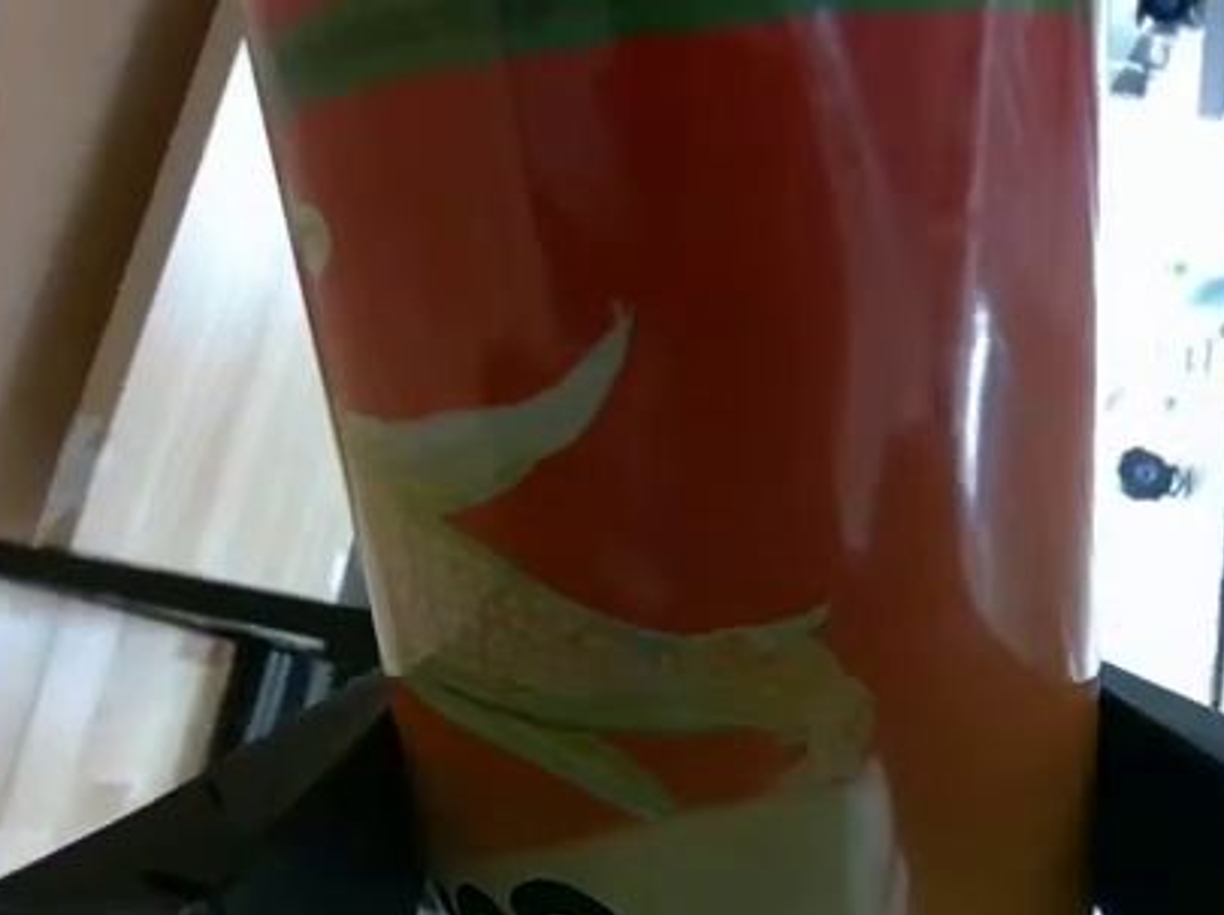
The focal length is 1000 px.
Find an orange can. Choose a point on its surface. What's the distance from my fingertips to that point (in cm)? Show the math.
Where the fingertips would meet: at (778, 708), depth ≈ 10.9 cm
Orange can: at (696, 224), depth ≈ 6.0 cm
Ahead = object depth - fingertip depth = 6.0 - 10.9 = -4.9 cm
Right of the fingertips ≈ -1.0 cm
Down from the fingertips ≈ -3.8 cm
Distance = sqrt(ahead^2 + right^2 + down^2) = sqrt((-4.9)^2 + (-1.0)^2 + (-3.8)^2) = 6.3 cm
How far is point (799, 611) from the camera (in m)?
0.067
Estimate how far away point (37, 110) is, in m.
0.307
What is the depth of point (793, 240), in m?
0.060
